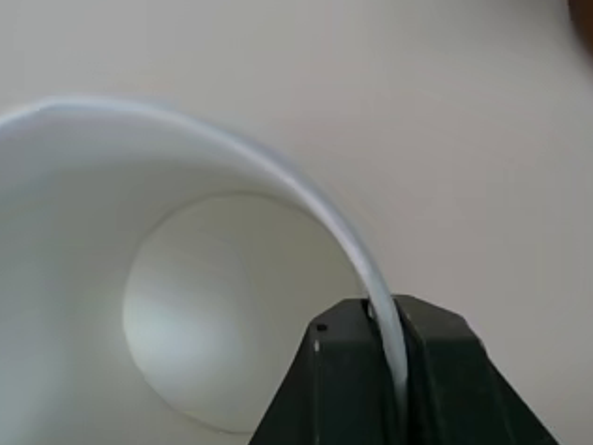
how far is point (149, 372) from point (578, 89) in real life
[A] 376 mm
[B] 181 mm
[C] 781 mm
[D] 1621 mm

B

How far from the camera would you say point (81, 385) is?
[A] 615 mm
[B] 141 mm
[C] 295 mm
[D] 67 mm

B

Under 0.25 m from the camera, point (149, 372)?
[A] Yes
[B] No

A

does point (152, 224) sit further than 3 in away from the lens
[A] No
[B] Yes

B

